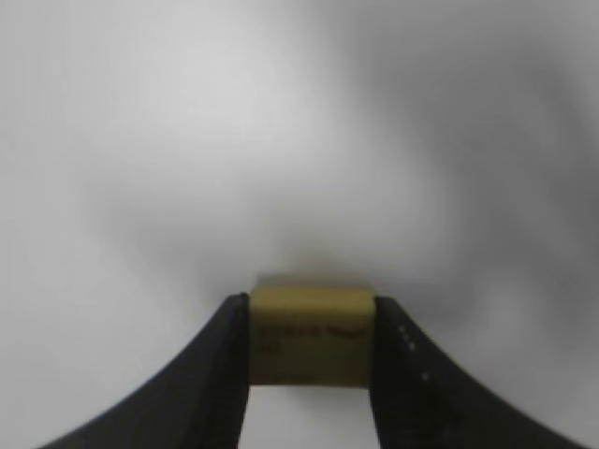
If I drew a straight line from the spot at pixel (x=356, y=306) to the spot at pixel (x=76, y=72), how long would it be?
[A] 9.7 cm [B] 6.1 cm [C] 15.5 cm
A
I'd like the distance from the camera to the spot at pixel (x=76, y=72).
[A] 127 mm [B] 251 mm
A
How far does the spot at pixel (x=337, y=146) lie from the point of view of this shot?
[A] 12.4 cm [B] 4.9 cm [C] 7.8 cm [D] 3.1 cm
A
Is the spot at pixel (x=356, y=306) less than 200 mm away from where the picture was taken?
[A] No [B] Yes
B
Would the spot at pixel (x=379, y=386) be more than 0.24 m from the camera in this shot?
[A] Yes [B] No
B
